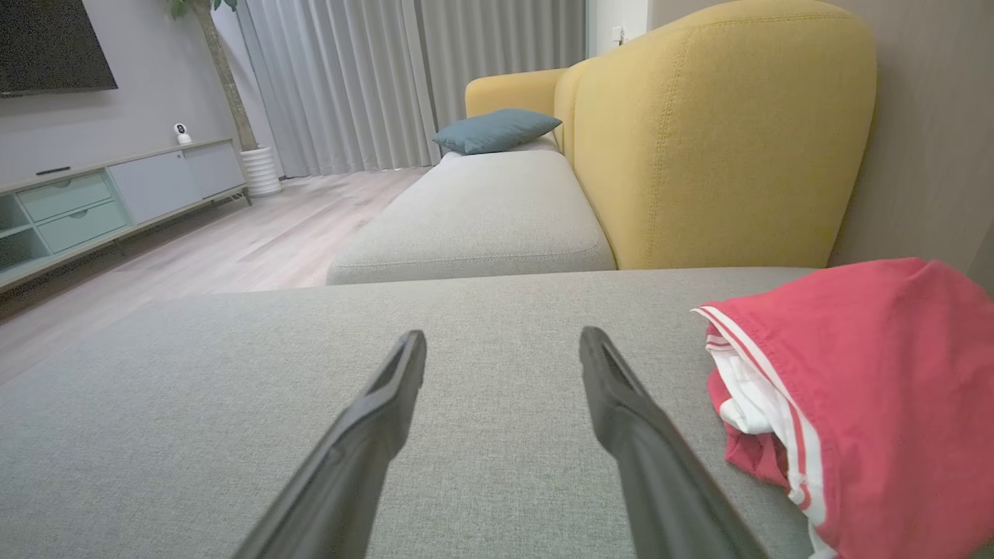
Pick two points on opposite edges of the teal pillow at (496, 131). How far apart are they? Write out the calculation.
Actual size ≈ 52.8 cm
Edges: (442, 146), (552, 116)
Size in the image = sqrt((552 - 442)^2 + (146 - 116)^2) = 114 px
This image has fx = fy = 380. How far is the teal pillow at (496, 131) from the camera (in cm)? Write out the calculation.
Depth = focal length * actual size / size in the image = 380 * 52.8 / 114 = 176.0 cm
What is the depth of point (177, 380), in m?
0.364
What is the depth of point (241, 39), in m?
3.287
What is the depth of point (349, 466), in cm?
6.8
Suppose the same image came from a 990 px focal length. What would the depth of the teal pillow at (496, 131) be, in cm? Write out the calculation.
Depth = focal length * actual size / size in the image = 990 * 52.8 / 114 = 458.5 cm
